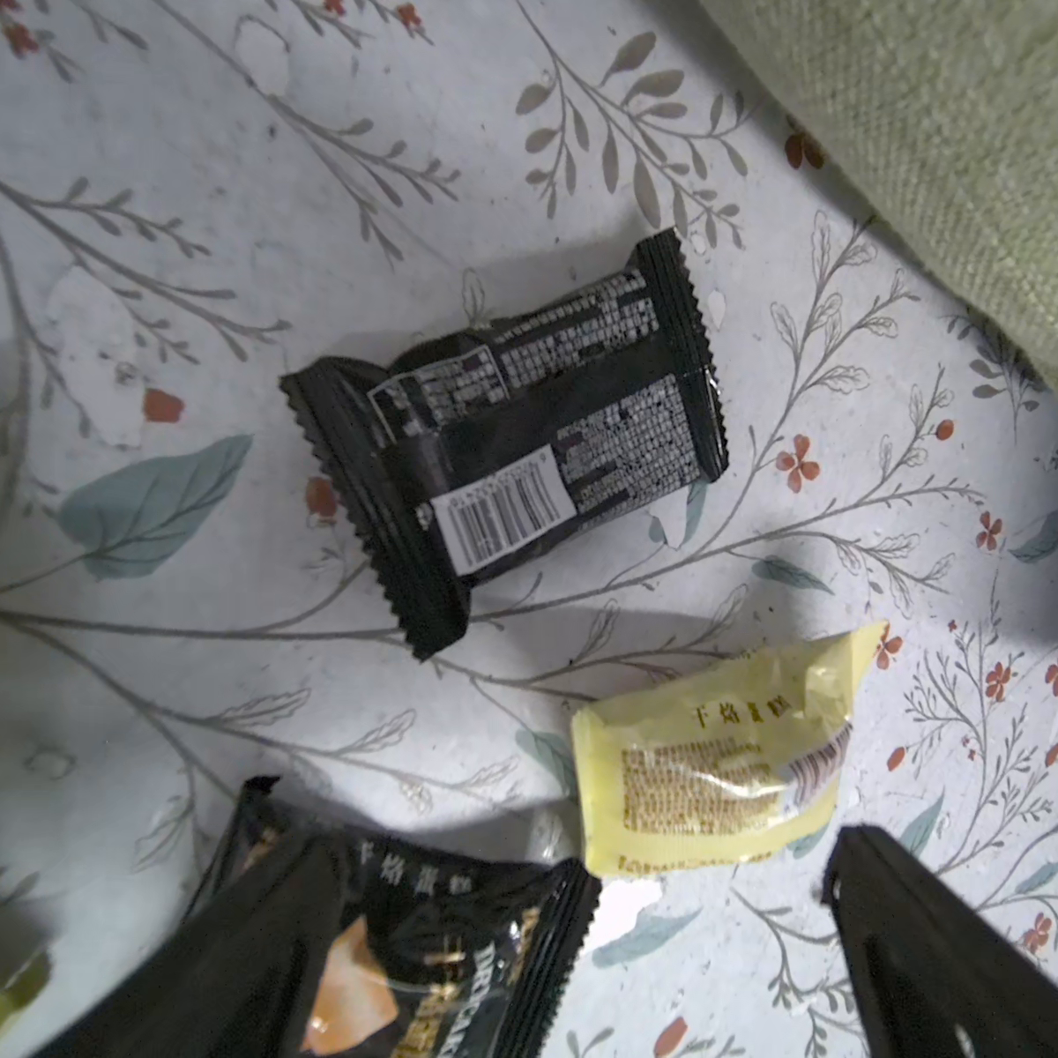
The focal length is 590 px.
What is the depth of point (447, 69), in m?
0.12
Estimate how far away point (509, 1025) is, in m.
0.12
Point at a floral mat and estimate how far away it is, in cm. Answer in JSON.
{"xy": [161, 276], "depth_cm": 10.1}
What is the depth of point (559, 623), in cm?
13.7
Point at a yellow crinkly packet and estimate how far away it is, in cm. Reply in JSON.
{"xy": [720, 762], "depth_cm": 12.3}
